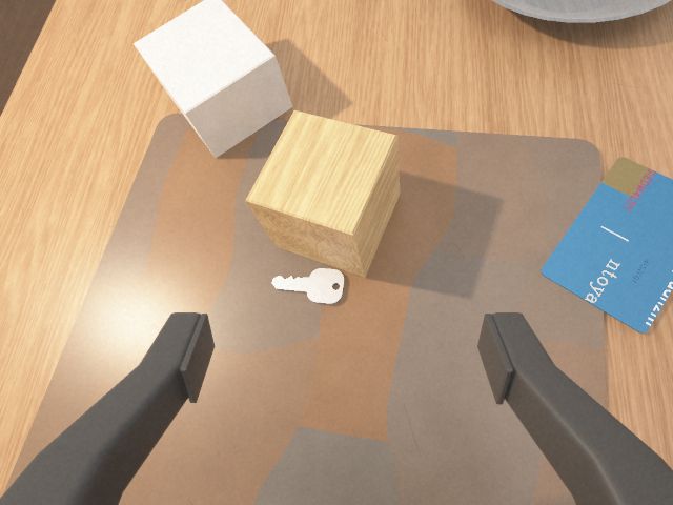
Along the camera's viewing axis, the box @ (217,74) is 26.2 centimetres out.
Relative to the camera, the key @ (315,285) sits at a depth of 24.6 centimetres.
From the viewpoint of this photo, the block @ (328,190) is 20.6 centimetres away.
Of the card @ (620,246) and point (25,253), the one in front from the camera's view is the card @ (620,246).
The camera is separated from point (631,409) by 20.4 centimetres.
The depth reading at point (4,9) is 196.6 centimetres.
